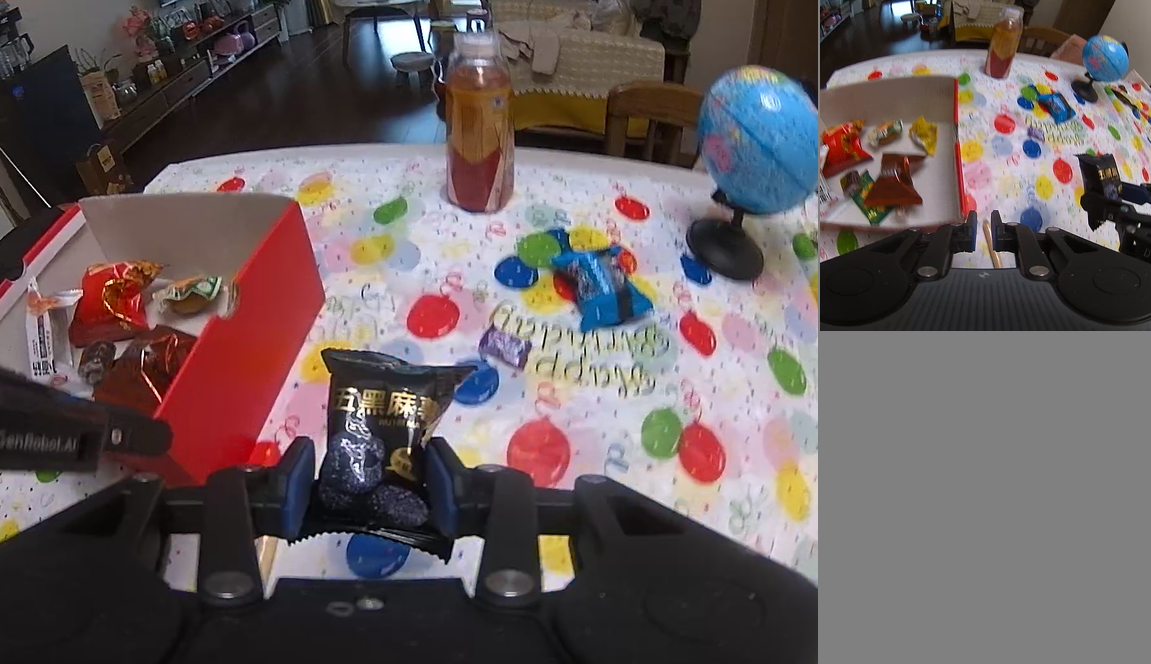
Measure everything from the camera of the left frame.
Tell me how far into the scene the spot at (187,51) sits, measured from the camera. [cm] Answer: 259.4 centimeters or so.
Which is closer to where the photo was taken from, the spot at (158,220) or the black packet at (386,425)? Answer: The black packet at (386,425) is closest.
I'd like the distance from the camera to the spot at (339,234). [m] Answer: 0.482 meters, roughly.
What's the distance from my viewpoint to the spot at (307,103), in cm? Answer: It's roughly 261.6 centimeters from the lens.
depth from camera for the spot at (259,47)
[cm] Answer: That's 367.2 centimeters.
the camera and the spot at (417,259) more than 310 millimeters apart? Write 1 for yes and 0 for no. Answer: 1
